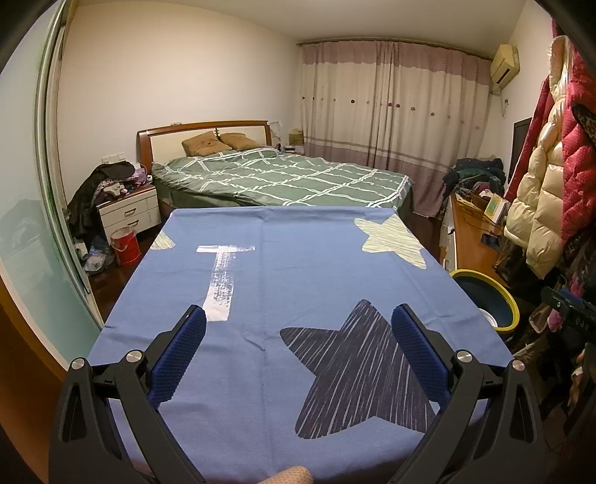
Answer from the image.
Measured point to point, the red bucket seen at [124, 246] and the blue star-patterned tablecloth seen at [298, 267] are one hundred seventy-five centimetres apart.
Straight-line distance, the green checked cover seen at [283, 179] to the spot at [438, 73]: two hundred seventy-one centimetres.
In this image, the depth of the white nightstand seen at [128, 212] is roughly one hundred fifty-nine centimetres.
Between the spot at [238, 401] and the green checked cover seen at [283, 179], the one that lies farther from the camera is the green checked cover seen at [283, 179].
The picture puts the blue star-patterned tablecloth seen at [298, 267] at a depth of forty-one centimetres.
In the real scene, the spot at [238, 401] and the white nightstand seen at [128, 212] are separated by two hundred two centimetres, point to point.
